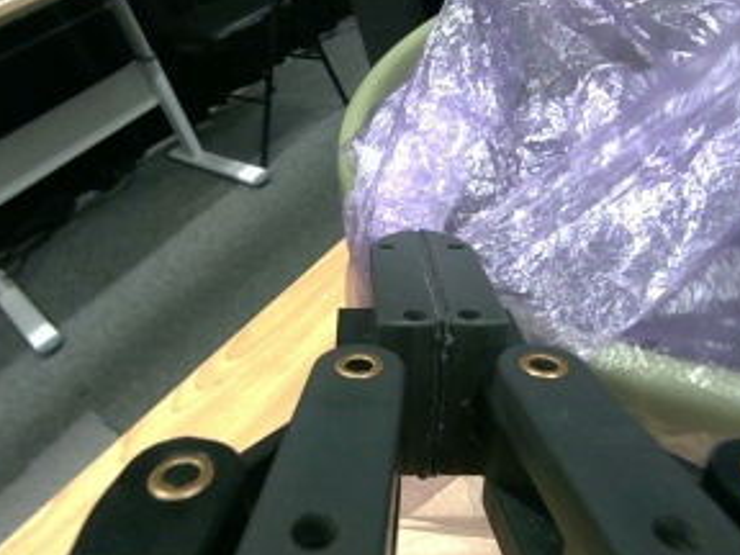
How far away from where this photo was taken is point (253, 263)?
1515 millimetres

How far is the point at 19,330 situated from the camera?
148.9 centimetres

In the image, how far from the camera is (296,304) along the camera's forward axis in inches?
16.11

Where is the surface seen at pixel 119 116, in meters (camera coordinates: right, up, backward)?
(-0.796, 0.511, -1.766)

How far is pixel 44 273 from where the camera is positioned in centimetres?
170.3

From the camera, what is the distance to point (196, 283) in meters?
1.510

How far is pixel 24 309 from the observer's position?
5.029 ft

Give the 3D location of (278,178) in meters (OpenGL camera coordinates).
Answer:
(-0.291, 0.317, -1.785)

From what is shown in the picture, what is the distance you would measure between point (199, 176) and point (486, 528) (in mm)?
1822

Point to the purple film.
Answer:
[651,170]

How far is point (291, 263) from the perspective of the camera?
148.2cm

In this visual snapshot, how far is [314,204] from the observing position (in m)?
1.647

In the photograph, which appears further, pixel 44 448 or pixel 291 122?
pixel 291 122

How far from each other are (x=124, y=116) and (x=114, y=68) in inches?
7.54

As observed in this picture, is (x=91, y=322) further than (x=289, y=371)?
Yes

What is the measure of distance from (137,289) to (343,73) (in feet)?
3.872

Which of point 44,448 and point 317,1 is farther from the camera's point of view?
point 317,1

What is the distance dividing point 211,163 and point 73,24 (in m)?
0.566
